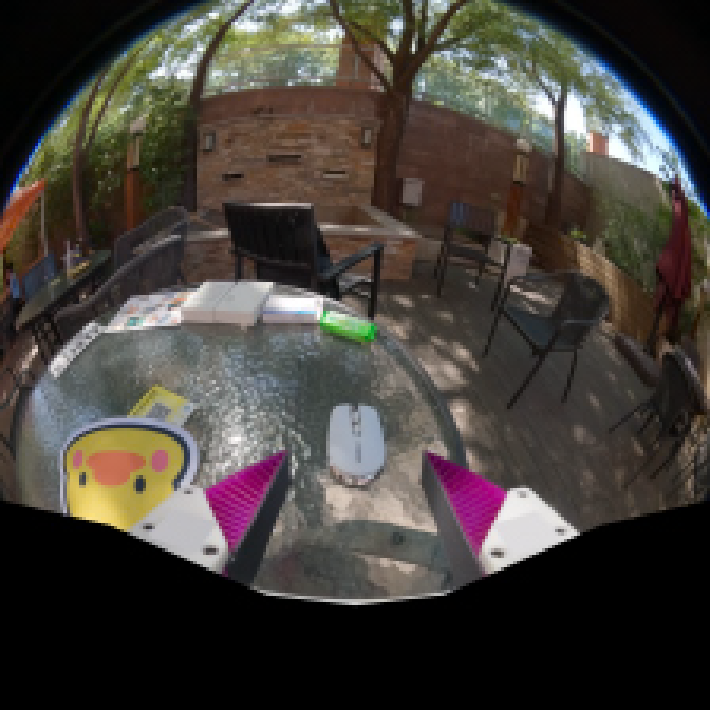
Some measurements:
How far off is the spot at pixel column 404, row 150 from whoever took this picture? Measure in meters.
3.40 meters
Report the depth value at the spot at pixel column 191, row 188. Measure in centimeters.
287 centimeters
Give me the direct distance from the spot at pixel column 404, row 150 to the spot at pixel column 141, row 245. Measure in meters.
3.83 meters
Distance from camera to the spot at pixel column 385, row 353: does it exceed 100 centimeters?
No
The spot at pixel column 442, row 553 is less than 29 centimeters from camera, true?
Yes
